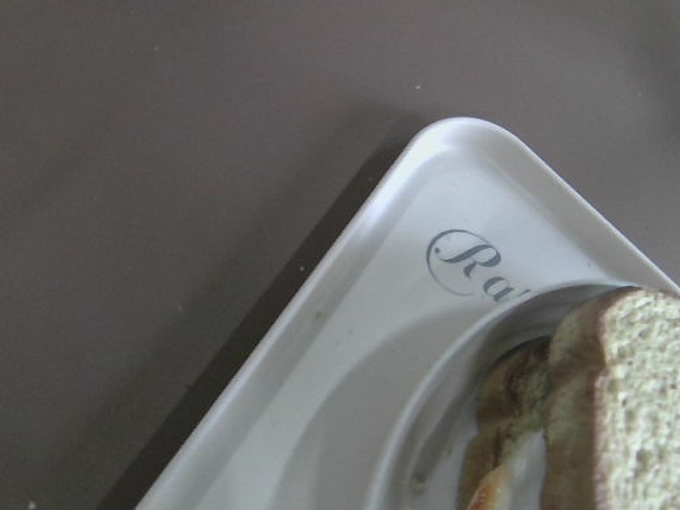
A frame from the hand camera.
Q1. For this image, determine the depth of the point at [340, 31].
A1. 23.1 centimeters

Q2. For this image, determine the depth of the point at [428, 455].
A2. 19.2 centimeters

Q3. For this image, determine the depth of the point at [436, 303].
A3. 21.4 centimeters

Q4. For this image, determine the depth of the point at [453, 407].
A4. 19.6 centimeters

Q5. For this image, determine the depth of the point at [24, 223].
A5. 17.0 centimeters

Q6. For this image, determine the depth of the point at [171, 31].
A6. 20.4 centimeters

